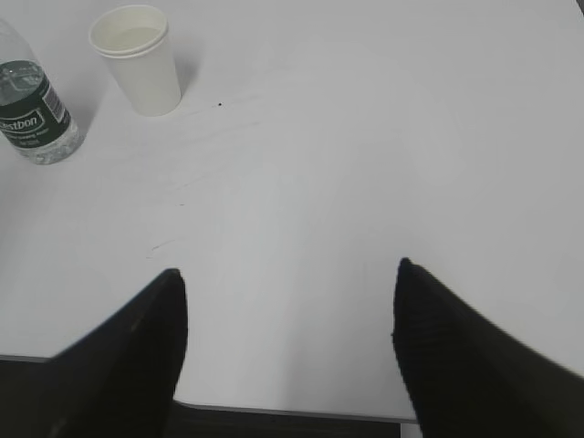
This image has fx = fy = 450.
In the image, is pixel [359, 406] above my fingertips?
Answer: no
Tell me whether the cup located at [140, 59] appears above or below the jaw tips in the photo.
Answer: above
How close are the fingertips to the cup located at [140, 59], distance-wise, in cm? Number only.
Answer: 34.9
